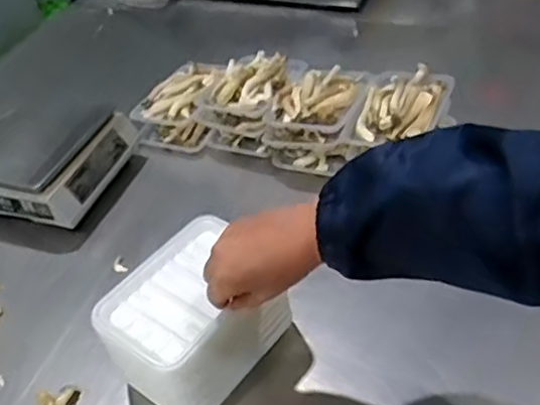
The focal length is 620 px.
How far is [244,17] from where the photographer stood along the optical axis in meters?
1.321

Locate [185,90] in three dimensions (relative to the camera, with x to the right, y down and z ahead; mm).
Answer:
(-126, -169, 944)

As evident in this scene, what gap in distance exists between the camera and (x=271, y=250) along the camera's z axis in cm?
48.9

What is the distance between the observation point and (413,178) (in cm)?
41.2

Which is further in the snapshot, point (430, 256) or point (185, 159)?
point (185, 159)

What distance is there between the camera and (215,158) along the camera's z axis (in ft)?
3.001

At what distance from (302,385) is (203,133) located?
1.508 feet

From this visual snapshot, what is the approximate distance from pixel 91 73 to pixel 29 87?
14.6cm

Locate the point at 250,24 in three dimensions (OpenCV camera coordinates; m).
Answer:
(-0.040, -0.379, 1.328)

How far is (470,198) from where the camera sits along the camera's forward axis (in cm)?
39.3

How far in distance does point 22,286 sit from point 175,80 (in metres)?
0.405

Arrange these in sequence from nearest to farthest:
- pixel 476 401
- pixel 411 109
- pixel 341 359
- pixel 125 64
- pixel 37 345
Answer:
pixel 476 401, pixel 341 359, pixel 37 345, pixel 411 109, pixel 125 64

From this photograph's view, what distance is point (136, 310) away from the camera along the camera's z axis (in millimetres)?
587

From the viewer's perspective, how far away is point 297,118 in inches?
31.39

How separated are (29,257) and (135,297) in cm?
27.6

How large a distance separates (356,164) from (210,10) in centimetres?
97.1

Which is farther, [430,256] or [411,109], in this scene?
[411,109]

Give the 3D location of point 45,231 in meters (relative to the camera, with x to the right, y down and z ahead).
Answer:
(-0.293, 0.038, 0.832)

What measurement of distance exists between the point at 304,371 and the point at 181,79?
0.541 meters

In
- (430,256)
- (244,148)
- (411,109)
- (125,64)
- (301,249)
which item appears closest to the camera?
(430,256)

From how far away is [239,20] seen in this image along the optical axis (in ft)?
4.361

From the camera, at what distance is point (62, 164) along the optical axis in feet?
2.646

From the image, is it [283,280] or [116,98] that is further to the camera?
[116,98]
